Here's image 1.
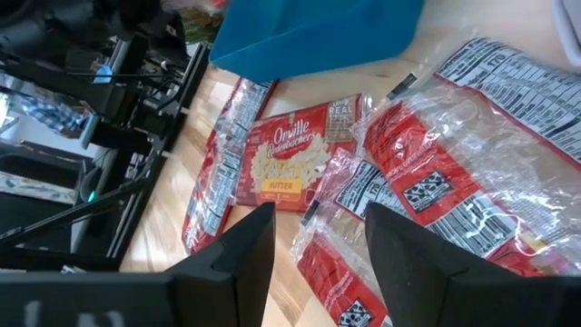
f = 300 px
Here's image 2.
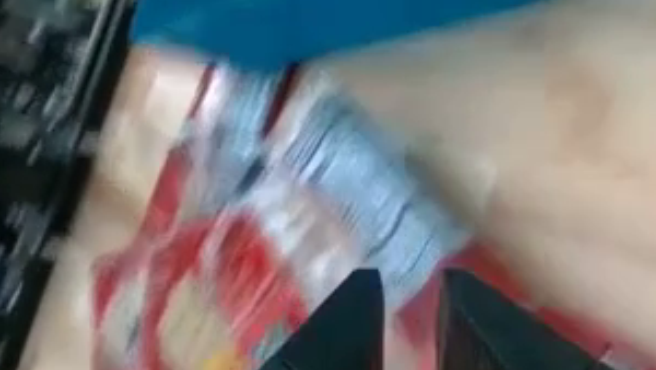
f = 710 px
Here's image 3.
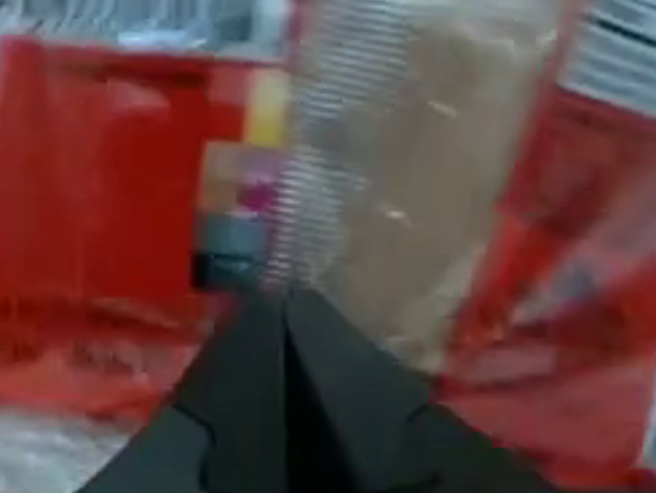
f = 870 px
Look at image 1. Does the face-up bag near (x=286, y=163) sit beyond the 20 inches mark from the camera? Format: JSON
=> {"answer": false}
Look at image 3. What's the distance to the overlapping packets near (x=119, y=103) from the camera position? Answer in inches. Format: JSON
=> {"answer_in": 4.4}
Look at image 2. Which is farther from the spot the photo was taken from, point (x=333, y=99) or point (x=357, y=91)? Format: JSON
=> {"answer": "point (x=357, y=91)"}
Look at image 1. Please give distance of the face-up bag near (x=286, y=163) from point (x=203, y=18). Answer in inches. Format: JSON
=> {"answer_in": 12.9}
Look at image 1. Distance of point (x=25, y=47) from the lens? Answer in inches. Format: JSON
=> {"answer_in": 12.0}
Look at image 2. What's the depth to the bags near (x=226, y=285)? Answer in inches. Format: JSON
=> {"answer_in": 11.8}
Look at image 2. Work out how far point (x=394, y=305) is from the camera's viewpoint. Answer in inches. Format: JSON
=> {"answer_in": 8.7}
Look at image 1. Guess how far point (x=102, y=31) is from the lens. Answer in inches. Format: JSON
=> {"answer_in": 11.5}
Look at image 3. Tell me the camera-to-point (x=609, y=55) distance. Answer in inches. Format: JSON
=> {"answer_in": 5.0}
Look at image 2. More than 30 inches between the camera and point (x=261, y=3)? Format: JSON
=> {"answer": false}
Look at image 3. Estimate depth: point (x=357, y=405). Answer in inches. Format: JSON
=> {"answer_in": 3.0}
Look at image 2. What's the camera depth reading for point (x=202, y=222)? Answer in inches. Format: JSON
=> {"answer_in": 13.8}
